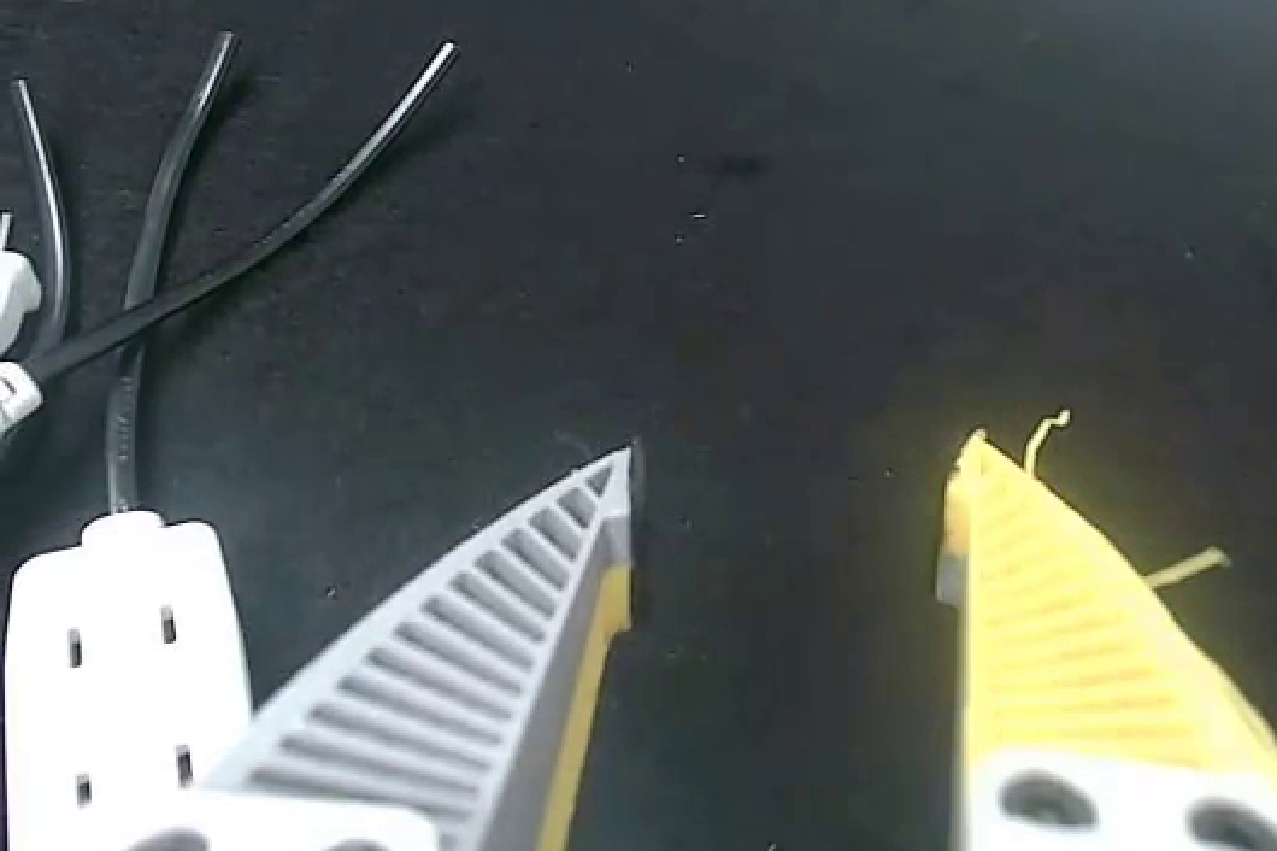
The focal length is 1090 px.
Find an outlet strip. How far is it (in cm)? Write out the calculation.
Position in the image: (109, 673)
Edges: (128, 512), (128, 796)
Span in pixels = 796 - 512 = 284 px
Physical span ~ 4.6 cm
Depth = focal length * physical span / span in pixels = 1090 * 4.6 / 284 = 17.7 cm
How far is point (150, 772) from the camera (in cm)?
15.7
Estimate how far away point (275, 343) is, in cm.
22.9
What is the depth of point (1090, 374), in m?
0.276
